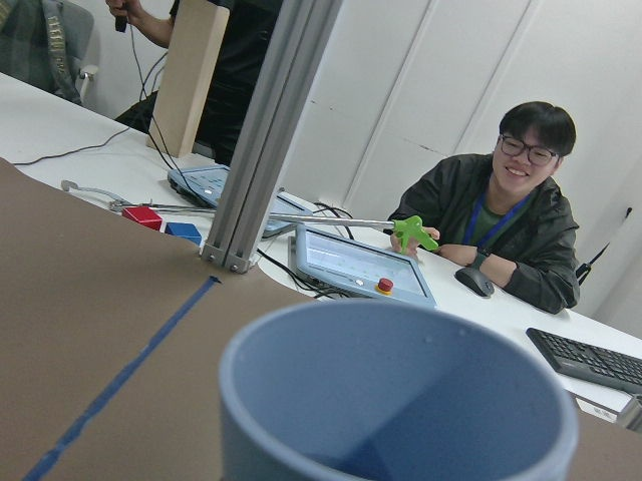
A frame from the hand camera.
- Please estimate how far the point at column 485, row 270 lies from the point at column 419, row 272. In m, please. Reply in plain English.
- Measured in 3D, the distance from the point at column 485, row 270 to the point at column 419, row 272 is 0.298 meters.
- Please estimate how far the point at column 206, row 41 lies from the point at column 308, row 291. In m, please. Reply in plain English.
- Measured in 3D, the distance from the point at column 206, row 41 to the point at column 308, row 291 is 0.697 meters.
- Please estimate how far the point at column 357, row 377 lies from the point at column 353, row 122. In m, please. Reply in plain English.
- Measured in 3D, the distance from the point at column 357, row 377 to the point at column 353, row 122 is 2.350 meters.
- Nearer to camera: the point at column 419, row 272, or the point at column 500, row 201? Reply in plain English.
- Between the point at column 419, row 272 and the point at column 500, row 201, the one more in the foreground is the point at column 419, row 272.
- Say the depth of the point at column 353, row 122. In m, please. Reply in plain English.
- The point at column 353, row 122 appears at a camera distance of 2.432 meters.
